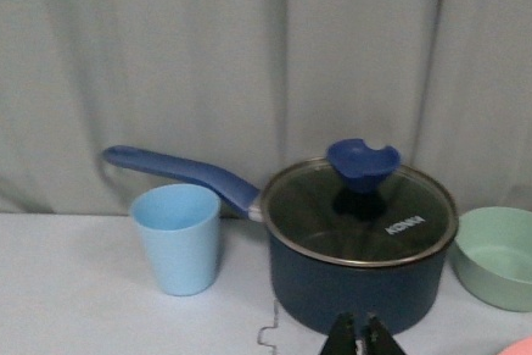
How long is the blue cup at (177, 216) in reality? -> Roughly 10.2 centimetres
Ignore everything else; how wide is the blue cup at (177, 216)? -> Roughly 6.6 centimetres
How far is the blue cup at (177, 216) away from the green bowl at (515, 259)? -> Roughly 35.0 centimetres
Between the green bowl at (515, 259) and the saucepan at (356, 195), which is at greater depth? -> The green bowl
